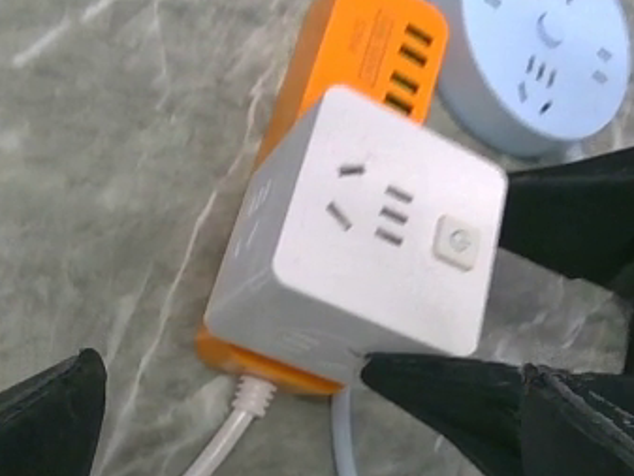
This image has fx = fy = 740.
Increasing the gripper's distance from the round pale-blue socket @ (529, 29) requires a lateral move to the left.
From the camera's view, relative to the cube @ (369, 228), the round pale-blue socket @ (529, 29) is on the right.
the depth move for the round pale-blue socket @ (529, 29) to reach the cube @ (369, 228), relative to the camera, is closer
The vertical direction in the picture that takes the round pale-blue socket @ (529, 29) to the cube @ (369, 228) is down.
